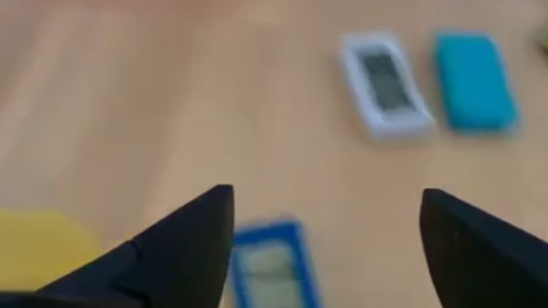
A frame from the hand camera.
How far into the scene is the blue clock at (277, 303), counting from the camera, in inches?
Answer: Maybe 7.5 inches.
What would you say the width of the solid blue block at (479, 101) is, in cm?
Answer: My estimate is 3.8 centimeters.
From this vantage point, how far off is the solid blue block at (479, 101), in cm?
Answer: Depth: 24.5 centimeters.
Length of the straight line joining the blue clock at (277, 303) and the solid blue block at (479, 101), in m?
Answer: The distance is about 0.151 meters.
